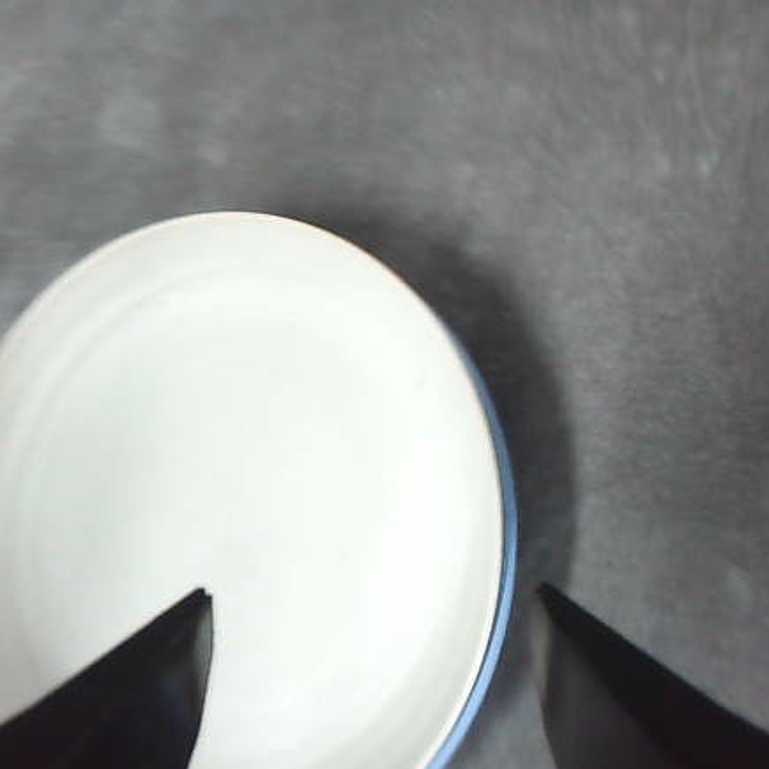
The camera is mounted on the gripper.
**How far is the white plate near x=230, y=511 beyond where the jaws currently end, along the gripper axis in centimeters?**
13.9cm.

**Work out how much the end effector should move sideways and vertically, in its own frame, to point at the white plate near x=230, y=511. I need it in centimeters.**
Left: 4.8cm, down: 5.5cm.

